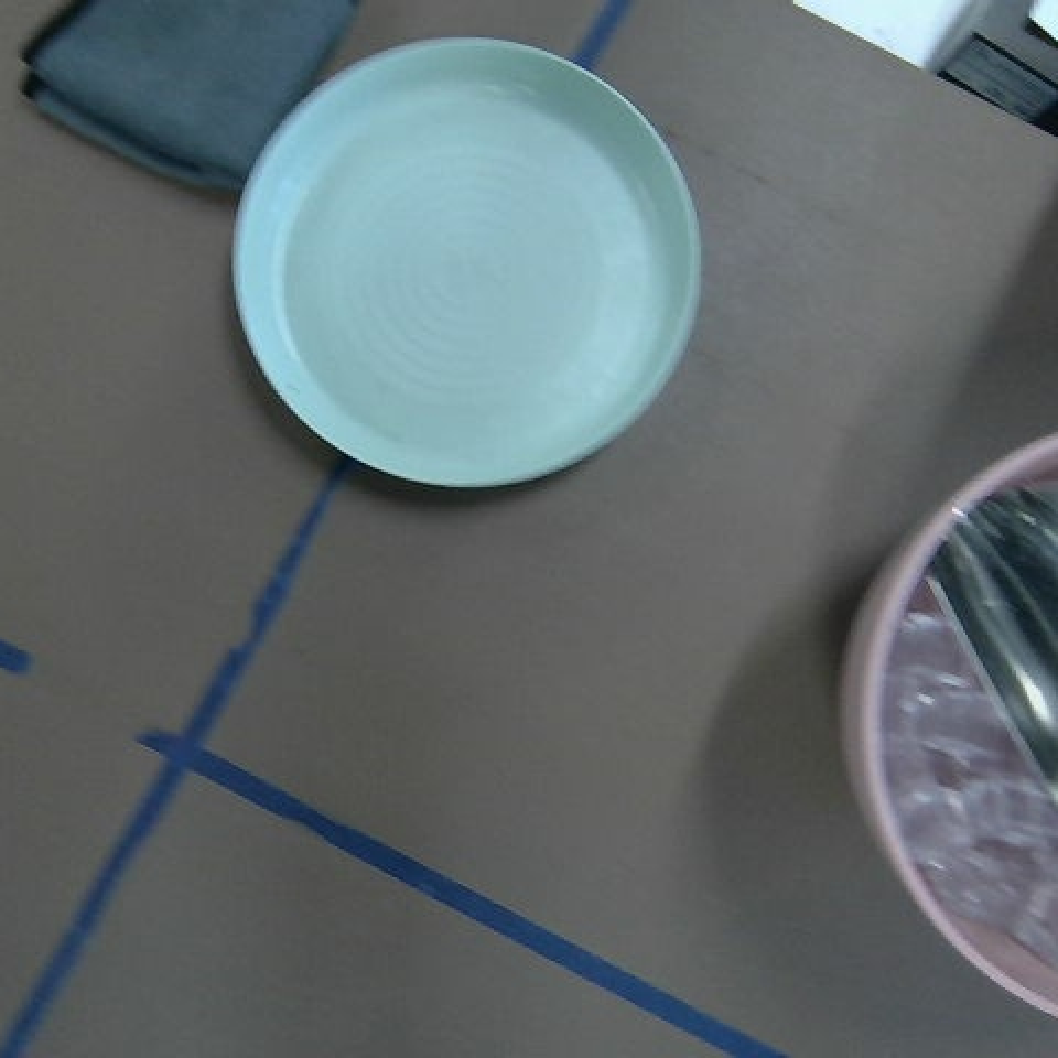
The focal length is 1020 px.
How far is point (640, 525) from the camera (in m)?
0.420
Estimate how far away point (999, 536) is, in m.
0.355
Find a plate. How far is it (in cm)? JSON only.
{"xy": [468, 254], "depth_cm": 42.5}
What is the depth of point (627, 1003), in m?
0.403
